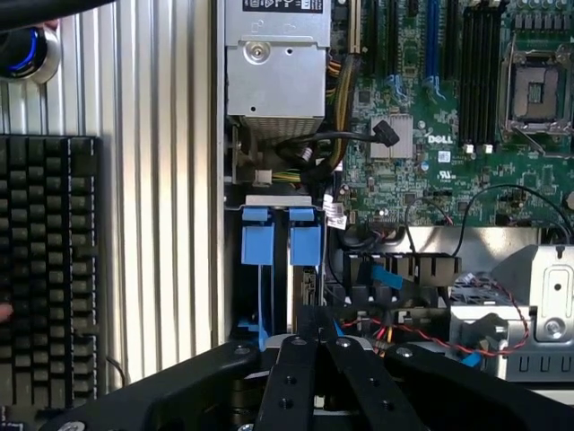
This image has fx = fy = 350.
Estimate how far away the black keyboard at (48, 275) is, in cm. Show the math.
Actual size ~ 29.1 cm
Endpoints: (48, 136), (48, 409)
Apparent size = 409 - 136 = 273 px
Depth = focal length * actual size / apparent size = 350 * 29.1 / 273 = 37.3 cm
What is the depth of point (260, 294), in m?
0.267
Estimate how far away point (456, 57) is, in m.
0.369
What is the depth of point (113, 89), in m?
0.388
